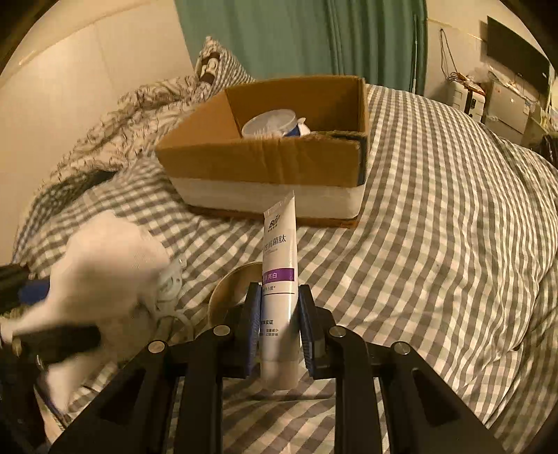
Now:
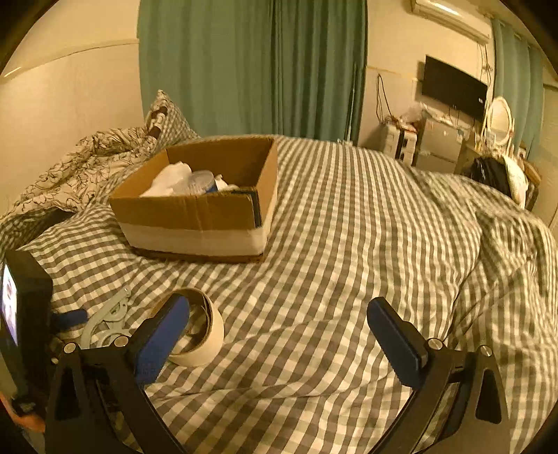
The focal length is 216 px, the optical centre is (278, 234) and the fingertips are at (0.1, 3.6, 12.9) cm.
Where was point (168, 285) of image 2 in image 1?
[235, 253]
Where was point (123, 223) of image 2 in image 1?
[175, 178]
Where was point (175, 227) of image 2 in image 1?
[246, 180]
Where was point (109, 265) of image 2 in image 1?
[158, 230]
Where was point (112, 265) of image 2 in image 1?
[162, 230]
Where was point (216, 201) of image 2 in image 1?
[307, 147]
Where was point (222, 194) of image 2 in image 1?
[317, 138]
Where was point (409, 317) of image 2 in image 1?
[500, 315]
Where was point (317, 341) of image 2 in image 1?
[420, 341]
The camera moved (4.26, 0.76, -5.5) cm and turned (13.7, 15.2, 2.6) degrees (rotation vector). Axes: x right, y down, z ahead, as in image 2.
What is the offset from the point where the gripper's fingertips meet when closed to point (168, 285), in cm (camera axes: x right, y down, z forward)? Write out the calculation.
In image 1: (235, 253)
Lens distortion: too large to triangulate
Depth ≈ 25.8 cm
Right of the camera ≈ -14.8 cm
Down from the camera ≈ 6.9 cm
From the fingertips = (right, down, depth) - fingertips = (-14.8, 6.9, 25.8) - (0.1, 3.6, 12.9) = (-14.9, 3.3, 12.9) cm
Is that point where the fingertips would close? no
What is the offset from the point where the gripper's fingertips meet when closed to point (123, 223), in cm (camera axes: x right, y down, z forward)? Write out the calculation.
In image 1: (175, 178)
Lens distortion: too large to triangulate
Depth ≈ 24.5 cm
Right of the camera ≈ -21.8 cm
Down from the camera ≈ -1.5 cm
From the fingertips = (right, down, depth) - fingertips = (-21.8, -1.5, 24.5) - (0.1, 3.6, 12.9) = (-21.9, -5.1, 11.6) cm
Is that point where the fingertips would close? no
